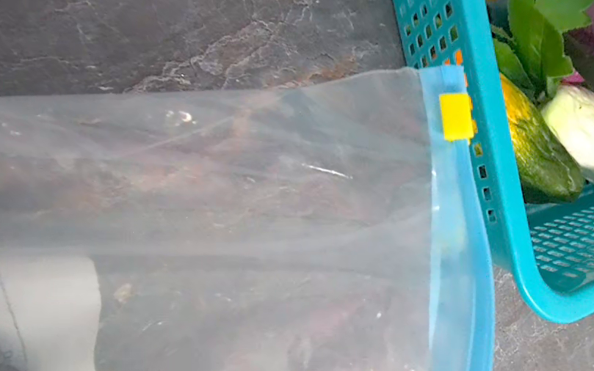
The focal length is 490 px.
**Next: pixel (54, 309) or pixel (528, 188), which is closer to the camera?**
pixel (54, 309)

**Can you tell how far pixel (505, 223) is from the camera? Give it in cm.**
roughly 20.0 cm

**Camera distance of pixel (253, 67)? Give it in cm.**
roughly 28.5 cm

